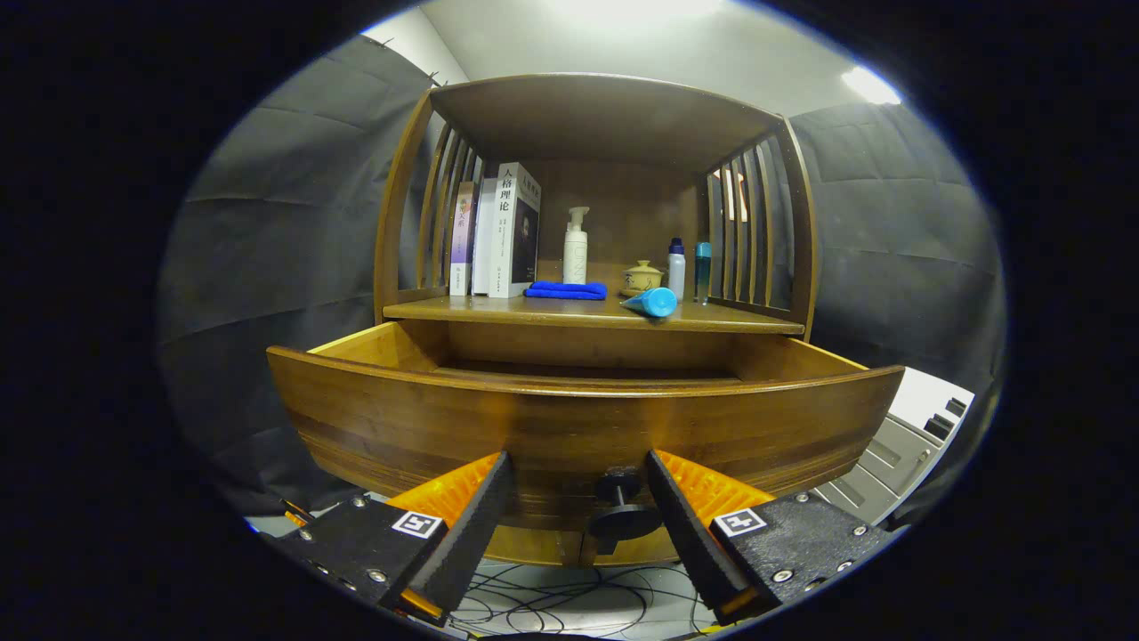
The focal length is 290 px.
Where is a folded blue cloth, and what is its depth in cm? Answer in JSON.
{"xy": [567, 291], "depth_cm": 48.6}
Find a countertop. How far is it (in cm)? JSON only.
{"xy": [497, 309], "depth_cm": 31.1}
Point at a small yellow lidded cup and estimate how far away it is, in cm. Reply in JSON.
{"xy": [641, 275], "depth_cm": 51.7}
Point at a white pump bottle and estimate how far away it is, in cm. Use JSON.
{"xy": [576, 248], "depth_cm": 53.6}
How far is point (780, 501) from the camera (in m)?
0.062
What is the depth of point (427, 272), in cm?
42.5
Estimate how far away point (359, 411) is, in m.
0.134
